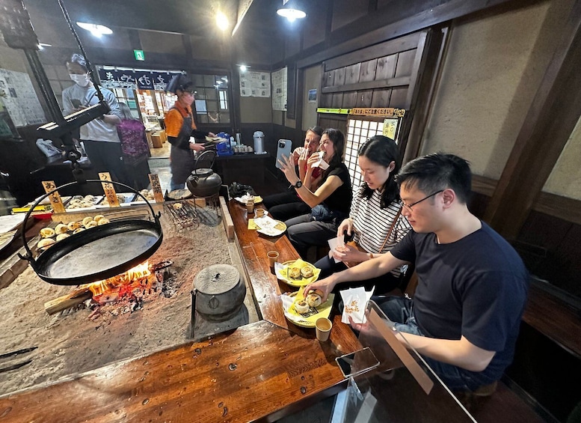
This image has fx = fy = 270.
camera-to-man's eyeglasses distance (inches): 35.0
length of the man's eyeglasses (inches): 5.8
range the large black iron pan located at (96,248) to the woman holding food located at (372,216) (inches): 55.7
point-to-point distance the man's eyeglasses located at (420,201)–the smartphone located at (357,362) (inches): 22.4
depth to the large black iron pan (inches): 49.3
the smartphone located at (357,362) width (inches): 2.8
